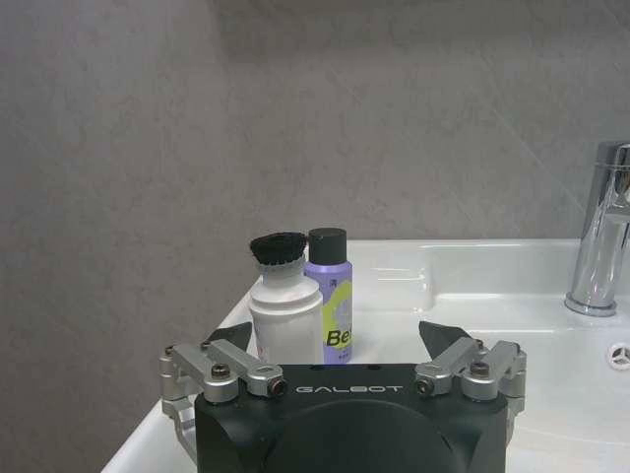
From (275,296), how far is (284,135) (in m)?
0.312

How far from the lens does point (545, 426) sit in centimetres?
40.4

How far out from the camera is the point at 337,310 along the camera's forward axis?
1.132 ft

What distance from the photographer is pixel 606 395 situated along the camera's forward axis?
1.338ft

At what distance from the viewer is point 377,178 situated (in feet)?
1.698

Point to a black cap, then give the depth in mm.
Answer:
(328, 246), 334 mm

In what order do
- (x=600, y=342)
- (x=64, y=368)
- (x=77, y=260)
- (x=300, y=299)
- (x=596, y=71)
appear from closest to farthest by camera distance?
1. (x=300, y=299)
2. (x=600, y=342)
3. (x=596, y=71)
4. (x=77, y=260)
5. (x=64, y=368)

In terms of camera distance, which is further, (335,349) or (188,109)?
(188,109)

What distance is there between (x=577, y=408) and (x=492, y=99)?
36.5cm

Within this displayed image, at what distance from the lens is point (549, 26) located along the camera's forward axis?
451 mm

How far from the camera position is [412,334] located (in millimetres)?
432

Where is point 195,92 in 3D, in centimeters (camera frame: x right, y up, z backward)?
(-16.4, 20.3, -52.4)

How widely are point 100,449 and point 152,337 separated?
0.266 m

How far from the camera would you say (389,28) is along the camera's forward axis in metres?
0.474

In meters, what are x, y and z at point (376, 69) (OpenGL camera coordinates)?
(0.076, 0.217, -0.487)

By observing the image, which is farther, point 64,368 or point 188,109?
point 64,368

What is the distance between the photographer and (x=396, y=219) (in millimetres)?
526

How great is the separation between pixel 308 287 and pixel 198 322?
39.1cm
